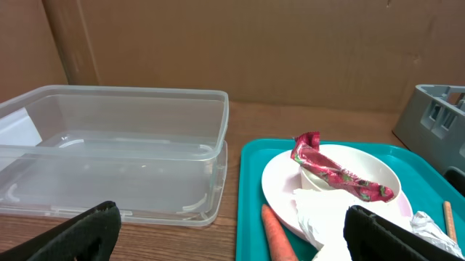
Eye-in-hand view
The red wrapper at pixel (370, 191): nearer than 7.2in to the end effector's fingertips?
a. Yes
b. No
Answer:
b
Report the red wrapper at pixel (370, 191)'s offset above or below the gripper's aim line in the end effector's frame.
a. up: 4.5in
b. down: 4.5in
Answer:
b
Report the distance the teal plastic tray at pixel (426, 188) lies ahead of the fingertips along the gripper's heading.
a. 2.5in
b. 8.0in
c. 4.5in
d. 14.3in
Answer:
b
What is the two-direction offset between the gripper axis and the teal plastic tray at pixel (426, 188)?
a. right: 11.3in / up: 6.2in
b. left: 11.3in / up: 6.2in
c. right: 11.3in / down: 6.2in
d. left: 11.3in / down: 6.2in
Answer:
c
